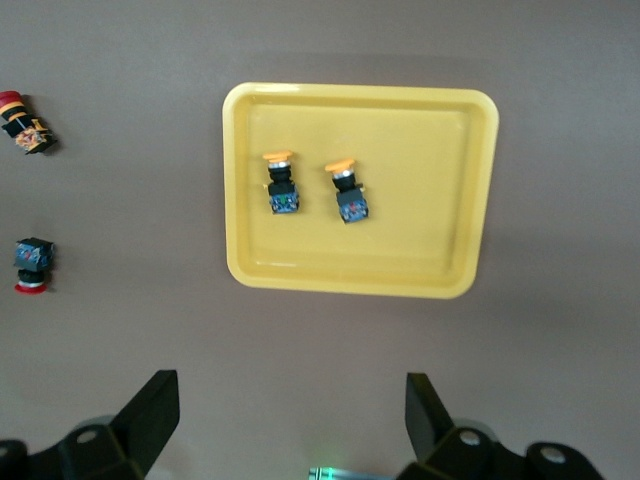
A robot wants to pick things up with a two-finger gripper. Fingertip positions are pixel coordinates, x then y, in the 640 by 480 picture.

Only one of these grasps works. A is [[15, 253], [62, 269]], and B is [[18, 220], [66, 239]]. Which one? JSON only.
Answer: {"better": "A", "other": "misses"}

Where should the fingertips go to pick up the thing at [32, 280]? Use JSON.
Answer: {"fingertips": [[25, 233], [55, 271]]}

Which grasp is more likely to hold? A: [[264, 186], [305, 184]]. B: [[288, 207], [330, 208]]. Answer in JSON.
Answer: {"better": "A", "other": "finger_hits_object"}

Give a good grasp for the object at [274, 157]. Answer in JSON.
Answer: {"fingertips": [[263, 182], [304, 180]]}

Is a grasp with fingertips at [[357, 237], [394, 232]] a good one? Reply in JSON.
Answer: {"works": false, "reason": "misses"}

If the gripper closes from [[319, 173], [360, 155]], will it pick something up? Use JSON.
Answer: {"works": true}

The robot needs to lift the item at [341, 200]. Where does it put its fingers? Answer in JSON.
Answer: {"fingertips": [[328, 195], [370, 182]]}

